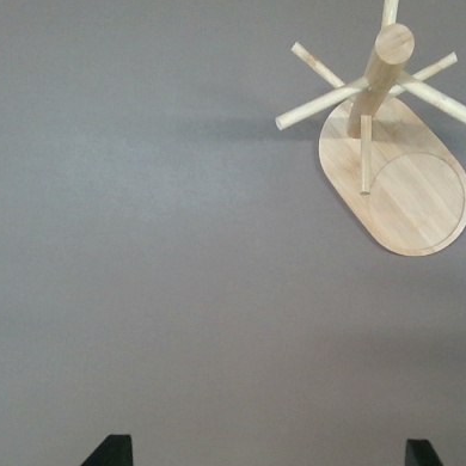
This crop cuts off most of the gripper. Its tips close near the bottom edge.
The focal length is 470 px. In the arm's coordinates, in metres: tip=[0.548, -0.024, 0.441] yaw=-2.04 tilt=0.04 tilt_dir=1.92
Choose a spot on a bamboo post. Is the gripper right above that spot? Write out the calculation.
Bamboo post: at (394, 44)
Where the gripper would land: (300, 297)
Offset right in the image ≈ 0.070 m
Offset up in the image ≈ 0.202 m
Image right, in the arm's axes = (cos(yaw), sin(yaw)) = (cos(-2.04), sin(-2.04)) = (-0.452, -0.892)
Image up, in the arm's axes = (-sin(yaw), cos(yaw)) = (0.892, -0.452)
Move = offset right · image right + offset up · image up = 0.070 · (-0.452, -0.892) + 0.202 · (0.892, -0.452) = (0.149, -0.154) m
New position = tip + move = (0.548, -0.024) + (0.149, -0.154) = (0.697, -0.178) m
Length of the move = √(0.149² + (-0.154)²) = 0.214 m
Lined up (within 0.02 m)? 0.214 ≥ 0.02, so no
